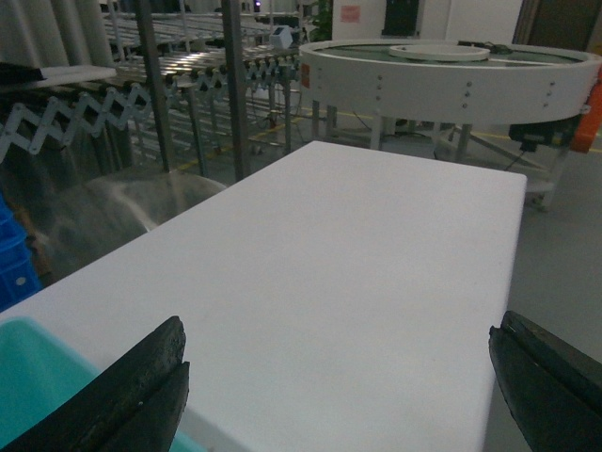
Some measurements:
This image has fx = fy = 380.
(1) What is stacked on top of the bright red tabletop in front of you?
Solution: The tabletop is white, and it's empty.
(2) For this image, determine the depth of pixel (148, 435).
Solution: 3.2 inches
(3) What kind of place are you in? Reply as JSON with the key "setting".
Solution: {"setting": "industrial workspace or warehouse"}
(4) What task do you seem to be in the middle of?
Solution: Unclear; the gripper is empty over a bare table.
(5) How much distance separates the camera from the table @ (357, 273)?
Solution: 19.2 inches
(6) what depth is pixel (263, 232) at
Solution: 22.7 inches
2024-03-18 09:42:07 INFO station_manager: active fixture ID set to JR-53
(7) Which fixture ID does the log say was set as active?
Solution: JR-53
